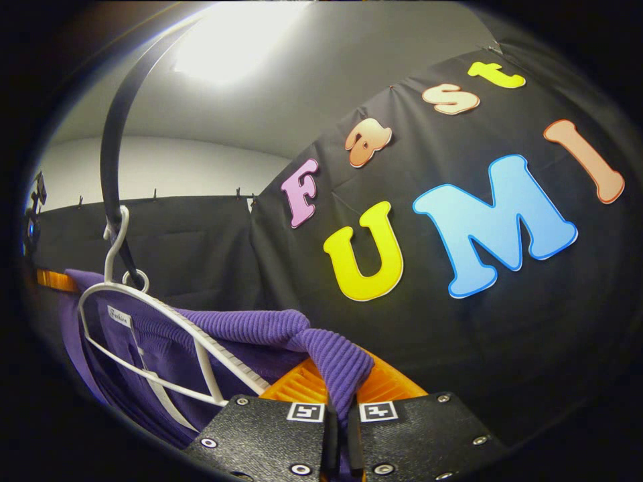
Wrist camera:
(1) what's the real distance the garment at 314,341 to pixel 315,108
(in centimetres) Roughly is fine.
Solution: Somewhere around 244 centimetres.
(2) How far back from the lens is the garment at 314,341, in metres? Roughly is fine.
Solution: Maybe 0.11 metres.
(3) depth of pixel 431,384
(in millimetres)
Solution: It's roughly 343 millimetres from the lens.
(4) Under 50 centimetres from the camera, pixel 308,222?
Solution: no
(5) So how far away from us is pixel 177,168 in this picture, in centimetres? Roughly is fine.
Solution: Close to 169 centimetres.
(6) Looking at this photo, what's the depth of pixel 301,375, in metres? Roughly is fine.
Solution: Close to 0.10 metres.
